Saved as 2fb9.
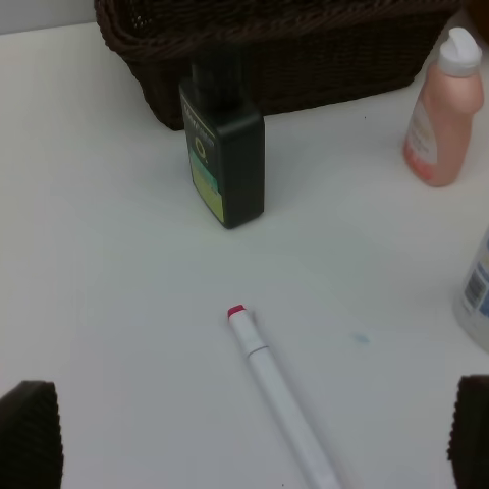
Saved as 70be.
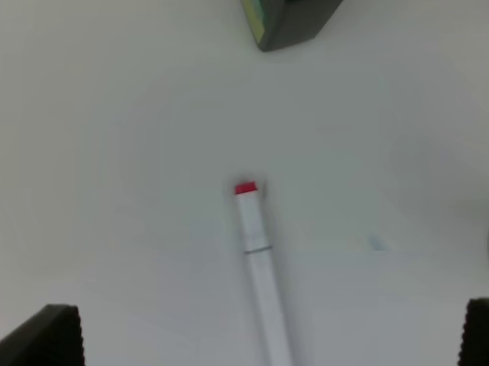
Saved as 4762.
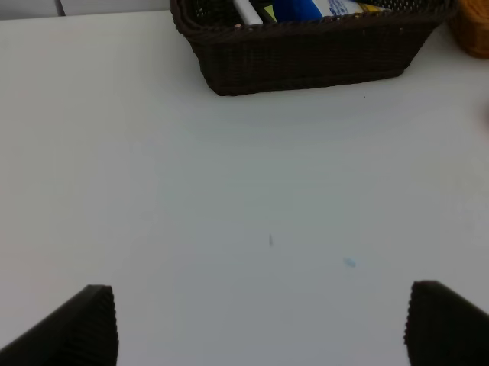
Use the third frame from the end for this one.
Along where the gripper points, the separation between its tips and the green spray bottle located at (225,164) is 11.8 inches.
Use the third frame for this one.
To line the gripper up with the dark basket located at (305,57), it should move 2.4 inches right and 0.3 inches up.
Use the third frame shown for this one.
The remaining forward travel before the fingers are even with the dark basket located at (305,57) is 16.5 inches.
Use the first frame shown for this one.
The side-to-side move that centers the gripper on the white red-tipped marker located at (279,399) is 0.9 inches right.
